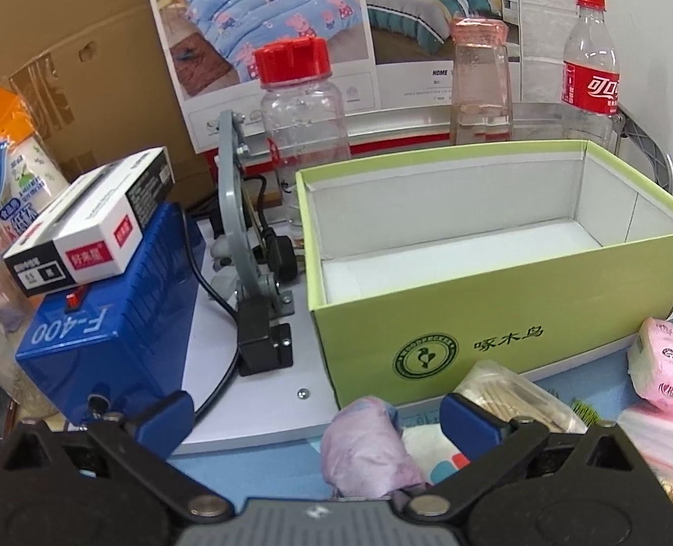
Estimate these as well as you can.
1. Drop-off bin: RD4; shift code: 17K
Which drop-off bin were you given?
The drop-off bin is RD4.
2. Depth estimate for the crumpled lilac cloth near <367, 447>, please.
12.4 cm.
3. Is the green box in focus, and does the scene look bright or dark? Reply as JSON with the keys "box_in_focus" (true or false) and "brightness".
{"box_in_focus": true, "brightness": "bright"}
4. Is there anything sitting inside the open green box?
No, the visible inside of the green box is empty.
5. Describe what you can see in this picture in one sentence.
Your gripper is facing a cluttered table with an open light green box, a blue device with a small carton on top, a crumpled lilac item and several plastic bottles in the background.
